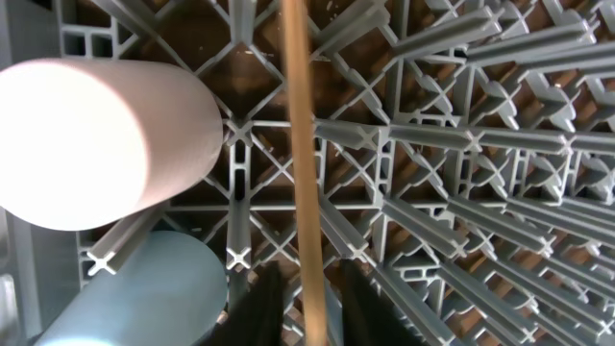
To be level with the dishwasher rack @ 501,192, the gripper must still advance 14.2 cm.
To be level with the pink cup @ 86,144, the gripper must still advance 2.1 cm.
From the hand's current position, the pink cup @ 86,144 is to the left.
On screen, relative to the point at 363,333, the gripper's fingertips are higher.
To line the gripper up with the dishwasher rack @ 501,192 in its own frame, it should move 15.2 cm right and 4.4 cm down.
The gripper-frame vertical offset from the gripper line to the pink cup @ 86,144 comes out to 3.8 cm up.
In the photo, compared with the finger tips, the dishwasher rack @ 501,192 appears higher.
